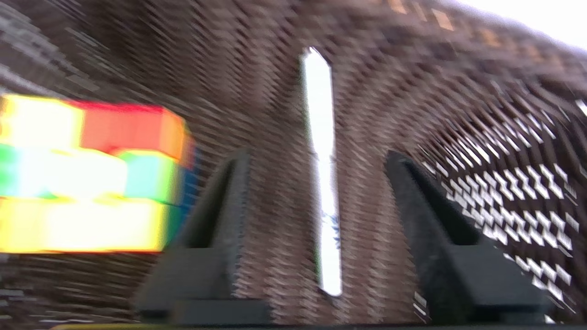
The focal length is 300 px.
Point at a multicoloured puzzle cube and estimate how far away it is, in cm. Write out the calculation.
Position in the image: (87, 176)
Edge pixels: (96, 102), (96, 252)
Size in pixels = 252 − 102 = 150 px
True size ≈ 5.9 cm
Depth = focal length × true size / size in pixels = 300 × 5.9 / 150 = 11.8 cm
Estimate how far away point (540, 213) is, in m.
0.145
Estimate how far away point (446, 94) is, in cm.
15.1
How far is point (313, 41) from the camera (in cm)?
13.1
